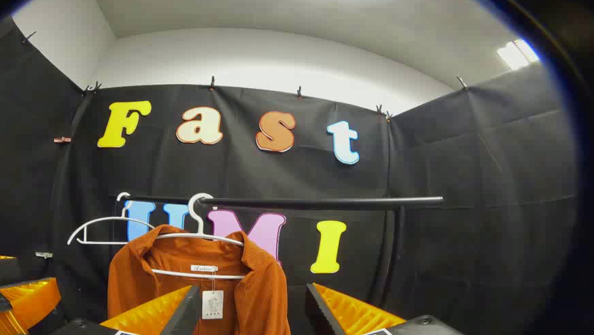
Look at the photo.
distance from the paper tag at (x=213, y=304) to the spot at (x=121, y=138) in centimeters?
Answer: 101.4 centimetres
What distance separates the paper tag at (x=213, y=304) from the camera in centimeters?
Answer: 35.8 centimetres
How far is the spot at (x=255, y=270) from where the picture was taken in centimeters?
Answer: 38.6 centimetres
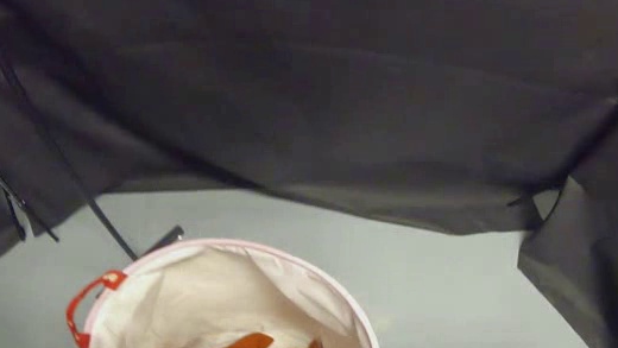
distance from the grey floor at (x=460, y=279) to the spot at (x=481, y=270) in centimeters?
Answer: 9.5 centimetres
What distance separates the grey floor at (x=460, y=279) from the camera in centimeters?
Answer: 108.3 centimetres
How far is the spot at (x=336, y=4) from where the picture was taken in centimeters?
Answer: 60.5 centimetres
